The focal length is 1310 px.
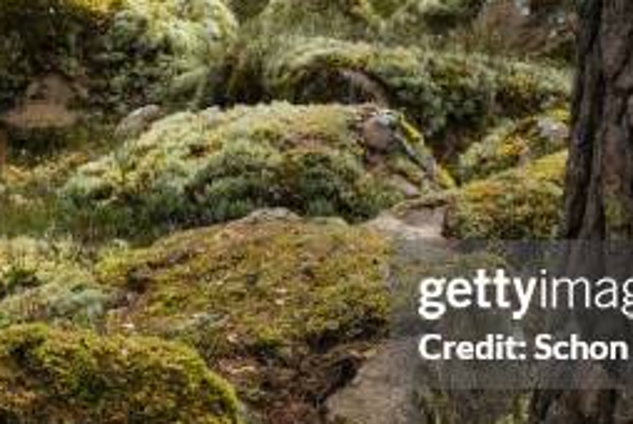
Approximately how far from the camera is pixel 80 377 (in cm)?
538

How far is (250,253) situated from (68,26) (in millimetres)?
8818

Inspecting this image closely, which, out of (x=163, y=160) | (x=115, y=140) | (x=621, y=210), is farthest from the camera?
(x=115, y=140)

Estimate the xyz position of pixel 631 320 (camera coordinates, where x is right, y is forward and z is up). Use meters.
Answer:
(1.13, 4.83, -0.39)

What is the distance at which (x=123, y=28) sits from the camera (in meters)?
16.7

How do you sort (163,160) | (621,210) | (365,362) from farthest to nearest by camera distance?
1. (163,160)
2. (365,362)
3. (621,210)

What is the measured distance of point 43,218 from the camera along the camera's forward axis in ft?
37.3

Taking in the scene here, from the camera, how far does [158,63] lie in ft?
55.0

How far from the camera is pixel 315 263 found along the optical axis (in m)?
8.41

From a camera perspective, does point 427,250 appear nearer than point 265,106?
Yes

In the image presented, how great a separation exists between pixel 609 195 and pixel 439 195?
5.07m

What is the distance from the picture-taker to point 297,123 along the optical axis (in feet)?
37.6

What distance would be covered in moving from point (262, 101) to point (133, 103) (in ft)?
10.2

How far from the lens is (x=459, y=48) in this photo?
15947mm

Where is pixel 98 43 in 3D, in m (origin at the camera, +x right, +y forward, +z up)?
(-2.80, 16.68, 2.16)

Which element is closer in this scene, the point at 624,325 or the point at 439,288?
the point at 624,325

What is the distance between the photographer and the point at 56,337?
218 inches

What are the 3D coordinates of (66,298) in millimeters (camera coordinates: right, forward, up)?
(-1547, 8073, -530)

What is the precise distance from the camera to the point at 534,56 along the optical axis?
17220 millimetres

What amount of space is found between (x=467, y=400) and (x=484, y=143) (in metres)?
5.73

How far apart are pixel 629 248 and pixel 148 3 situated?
519 inches

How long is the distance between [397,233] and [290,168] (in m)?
1.93

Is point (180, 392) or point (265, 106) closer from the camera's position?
point (180, 392)
